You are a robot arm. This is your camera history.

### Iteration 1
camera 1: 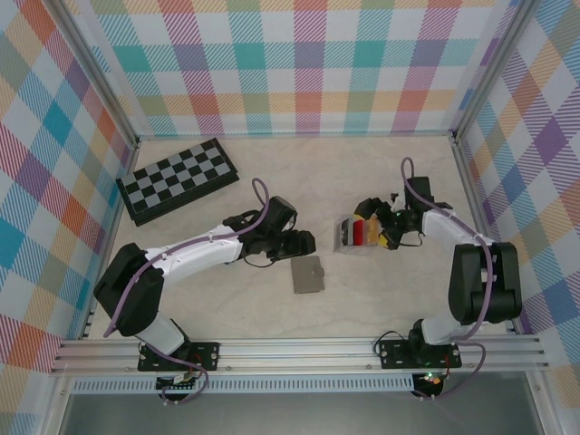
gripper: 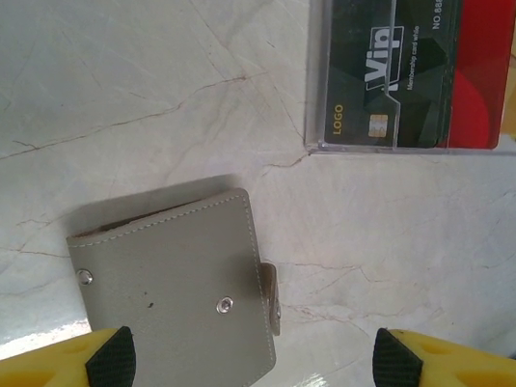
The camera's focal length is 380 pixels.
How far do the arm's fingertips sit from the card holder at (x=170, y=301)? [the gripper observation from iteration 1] 3.1 inches.
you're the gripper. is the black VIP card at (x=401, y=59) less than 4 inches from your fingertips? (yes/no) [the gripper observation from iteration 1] No.

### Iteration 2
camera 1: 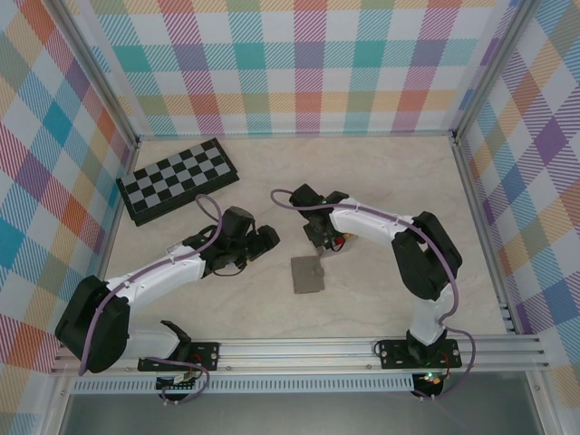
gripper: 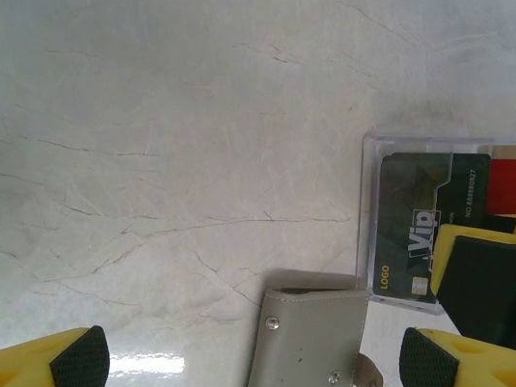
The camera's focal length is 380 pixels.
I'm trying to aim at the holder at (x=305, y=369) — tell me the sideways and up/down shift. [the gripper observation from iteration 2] Right 1.1 inches; down 3.9 inches.
